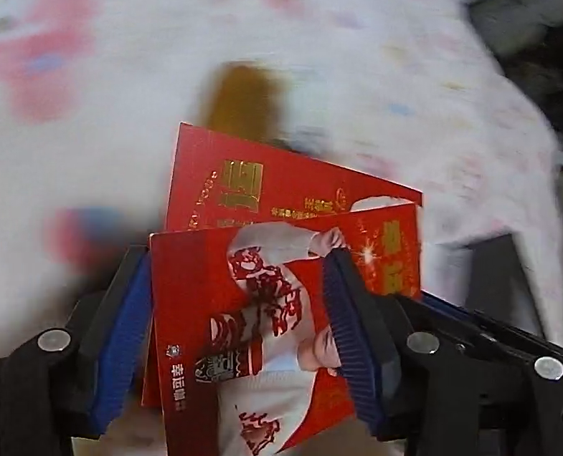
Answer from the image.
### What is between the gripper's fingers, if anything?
Flat red printed cards or packets

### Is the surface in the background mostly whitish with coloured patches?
Yes, it is mostly whitish with coloured patches.

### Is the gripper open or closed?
Partly open

### Tell me how far it is between the red paper bag seen at <254, 324> and the point at <59, 337>. [centimetres]
6 cm

